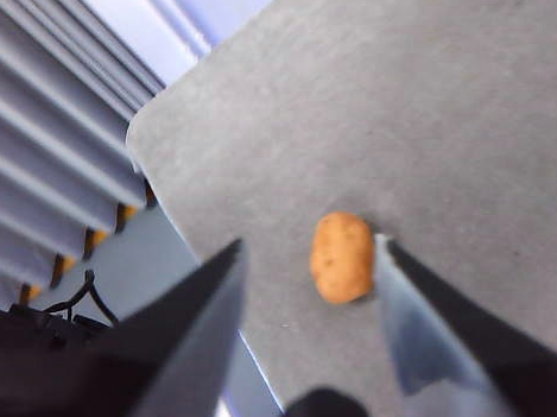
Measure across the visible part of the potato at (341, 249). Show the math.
Real size ≈ 8.8 cm
Endpoints: (338, 304), (344, 212)
Size in pixels = √((344 − 338)² + (304 − 212)²) = 92 px
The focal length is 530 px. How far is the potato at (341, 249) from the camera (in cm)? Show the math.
Distance = focal length × real size / size in pixels = 530 × 8.8 / 92 = 50.7 cm
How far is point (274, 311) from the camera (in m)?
0.557
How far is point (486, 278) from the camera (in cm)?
48.9
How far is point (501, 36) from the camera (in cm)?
64.0
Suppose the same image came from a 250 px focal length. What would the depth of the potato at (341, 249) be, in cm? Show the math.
Distance = focal length × real size / size in pixels = 250 × 8.8 / 92 = 23.9 cm
